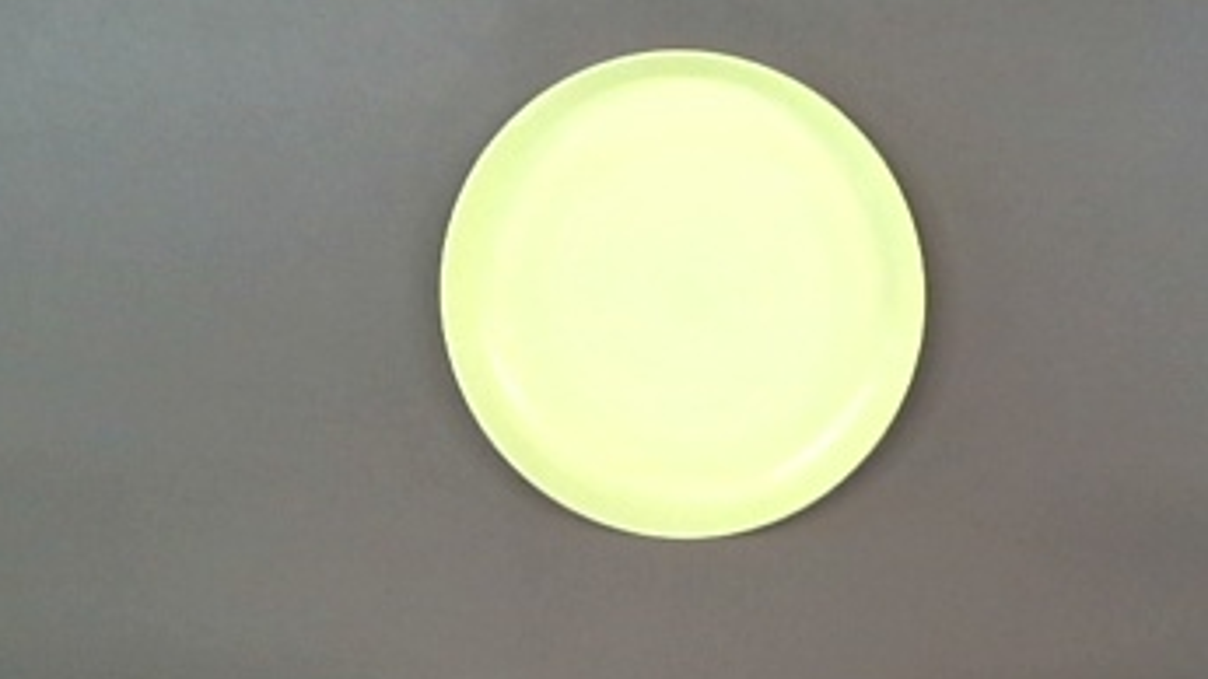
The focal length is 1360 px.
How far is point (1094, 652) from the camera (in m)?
0.558
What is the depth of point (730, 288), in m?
0.522
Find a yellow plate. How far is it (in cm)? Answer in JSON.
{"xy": [684, 295], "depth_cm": 52.3}
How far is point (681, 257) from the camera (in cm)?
52.0
